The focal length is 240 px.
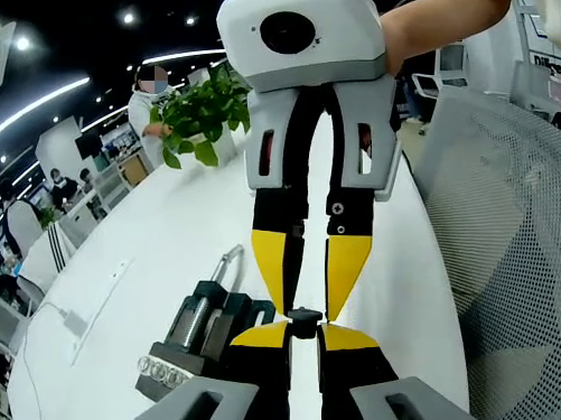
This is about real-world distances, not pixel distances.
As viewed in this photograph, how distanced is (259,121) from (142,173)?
4.87 metres

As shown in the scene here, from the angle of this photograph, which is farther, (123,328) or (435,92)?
(435,92)

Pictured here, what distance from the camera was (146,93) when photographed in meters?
1.40

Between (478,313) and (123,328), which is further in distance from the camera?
(123,328)

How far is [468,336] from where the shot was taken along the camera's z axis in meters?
0.15

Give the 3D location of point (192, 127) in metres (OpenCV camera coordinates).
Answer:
(-0.269, -0.251, 0.652)

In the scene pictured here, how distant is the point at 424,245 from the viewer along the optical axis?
0.771 feet

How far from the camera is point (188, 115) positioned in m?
0.64

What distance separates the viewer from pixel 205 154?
681mm

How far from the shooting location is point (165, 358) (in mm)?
174

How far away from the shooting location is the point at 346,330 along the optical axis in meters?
0.10

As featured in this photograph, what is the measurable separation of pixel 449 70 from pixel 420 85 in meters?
0.42

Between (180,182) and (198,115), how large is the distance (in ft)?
0.85

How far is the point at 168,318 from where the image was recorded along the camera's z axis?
0.28 metres

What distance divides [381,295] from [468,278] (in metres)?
0.10

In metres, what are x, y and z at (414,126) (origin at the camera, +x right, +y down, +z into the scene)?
(1.447, -0.951, 2.189)

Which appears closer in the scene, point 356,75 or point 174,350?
point 356,75

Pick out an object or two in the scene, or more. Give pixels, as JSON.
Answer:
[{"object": "grey mesh chair", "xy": [526, 253]}]
